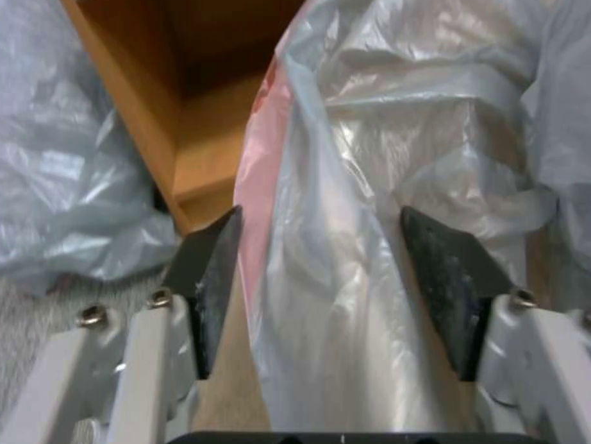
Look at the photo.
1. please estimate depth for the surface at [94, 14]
31.7cm.
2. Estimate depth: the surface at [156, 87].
44.4cm.
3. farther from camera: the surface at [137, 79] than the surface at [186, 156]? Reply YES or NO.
NO.
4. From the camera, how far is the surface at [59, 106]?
37.9cm.
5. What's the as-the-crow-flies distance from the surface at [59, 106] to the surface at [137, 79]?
9.6cm.
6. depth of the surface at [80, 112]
39.1cm.
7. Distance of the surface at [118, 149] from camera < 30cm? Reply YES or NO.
NO.
